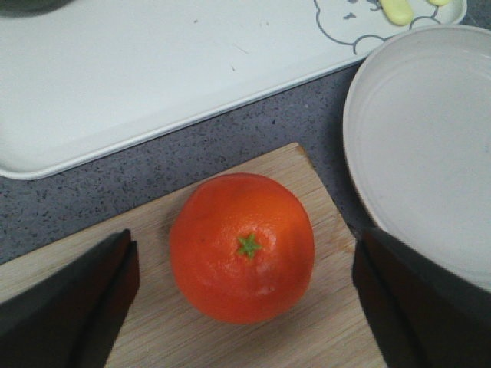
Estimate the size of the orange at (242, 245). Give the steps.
True size ≈ 6.8 cm
Endpoints: (242, 173), (242, 323)
Apparent size = 323 - 173 = 150 px
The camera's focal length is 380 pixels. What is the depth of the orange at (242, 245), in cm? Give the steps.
Distance from the camera = focal length × true size / apparent size = 380 × 6.8 / 150 = 17.2 cm
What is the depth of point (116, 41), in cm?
26.8
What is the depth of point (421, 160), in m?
0.27
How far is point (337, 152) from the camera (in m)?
0.26
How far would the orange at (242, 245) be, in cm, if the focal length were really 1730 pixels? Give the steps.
Distance from the camera = focal length × true size / apparent size = 1730 × 6.8 / 150 = 78.4 cm
